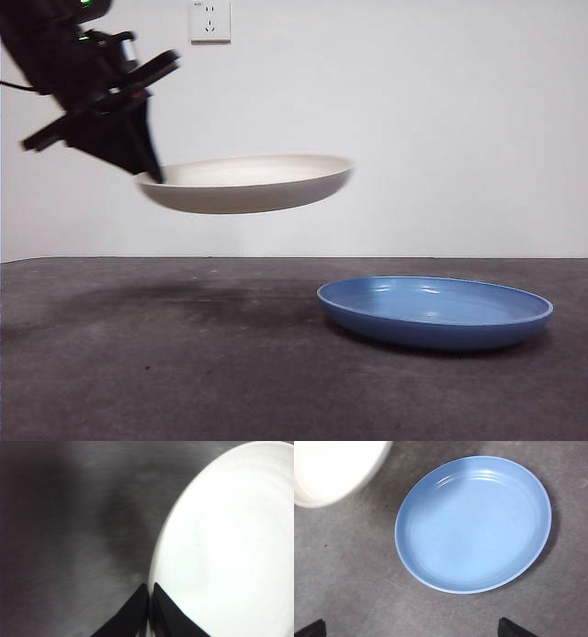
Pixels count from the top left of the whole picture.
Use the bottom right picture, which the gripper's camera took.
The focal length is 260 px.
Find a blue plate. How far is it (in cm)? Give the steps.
Location: (473, 524)
Endpoints: (397, 550), (549, 499)
Apparent size = sqrt((549 - 397)**2 + (550 - 499)**2) = 160 px
True size ~ 19.9 cm
Distance = focal length * true size / apparent size = 260 * 19.9 / 160 = 32.3 cm
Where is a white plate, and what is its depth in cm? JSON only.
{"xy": [326, 461], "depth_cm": 35.3}
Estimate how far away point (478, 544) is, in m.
0.345
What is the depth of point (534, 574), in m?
0.313
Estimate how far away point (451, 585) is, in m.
0.332
